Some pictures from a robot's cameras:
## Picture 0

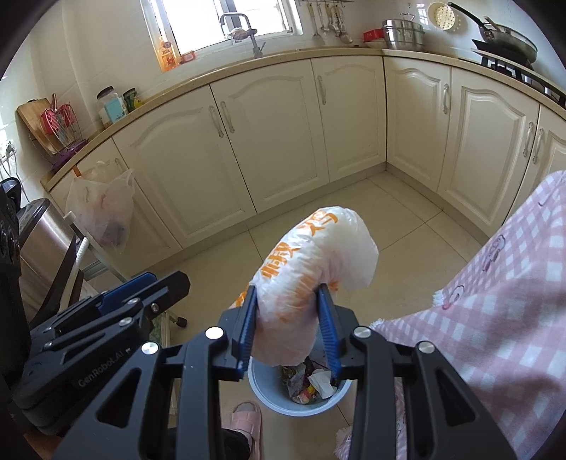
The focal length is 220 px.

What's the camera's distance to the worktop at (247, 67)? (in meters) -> 0.623
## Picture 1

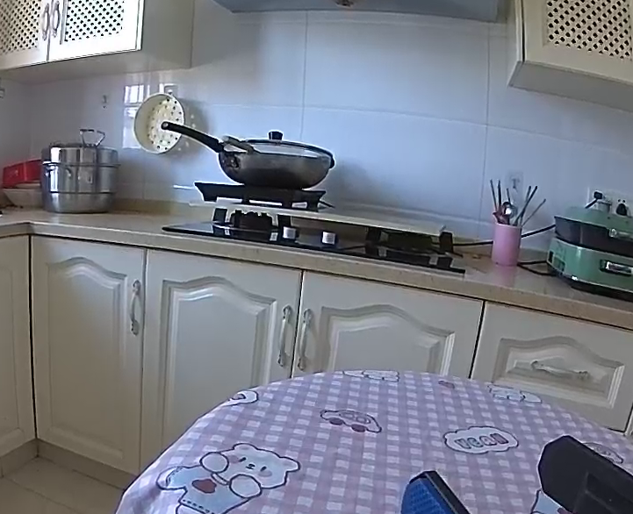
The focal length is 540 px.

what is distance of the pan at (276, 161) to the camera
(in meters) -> 1.436
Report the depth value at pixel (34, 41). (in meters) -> 1.637
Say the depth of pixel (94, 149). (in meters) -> 1.724
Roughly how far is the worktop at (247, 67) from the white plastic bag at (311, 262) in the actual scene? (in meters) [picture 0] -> 0.832
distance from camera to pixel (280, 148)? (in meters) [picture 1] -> 1.448
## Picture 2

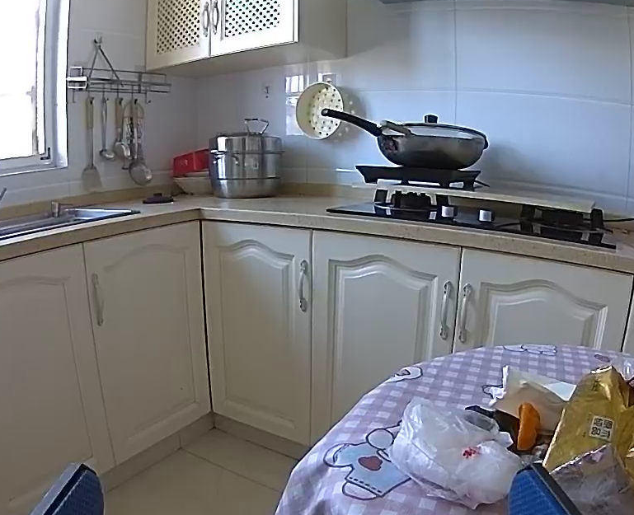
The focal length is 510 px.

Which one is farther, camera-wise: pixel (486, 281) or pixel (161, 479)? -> pixel (161, 479)
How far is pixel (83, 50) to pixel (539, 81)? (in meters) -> 1.618
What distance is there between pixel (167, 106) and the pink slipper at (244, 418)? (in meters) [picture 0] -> 1.090
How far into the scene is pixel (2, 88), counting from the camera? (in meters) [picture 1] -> 1.821
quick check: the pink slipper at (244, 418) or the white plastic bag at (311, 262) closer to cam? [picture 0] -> white plastic bag
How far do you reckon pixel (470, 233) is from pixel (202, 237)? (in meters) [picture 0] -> 1.369
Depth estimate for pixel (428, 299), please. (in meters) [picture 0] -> 0.687
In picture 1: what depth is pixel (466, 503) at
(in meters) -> 0.427
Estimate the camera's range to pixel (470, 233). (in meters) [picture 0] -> 0.794
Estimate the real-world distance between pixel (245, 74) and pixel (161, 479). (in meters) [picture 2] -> 1.615
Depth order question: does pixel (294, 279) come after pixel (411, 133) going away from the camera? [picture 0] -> No.
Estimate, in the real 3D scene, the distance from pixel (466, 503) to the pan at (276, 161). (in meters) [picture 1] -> 1.134
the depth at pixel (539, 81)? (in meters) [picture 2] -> 1.486
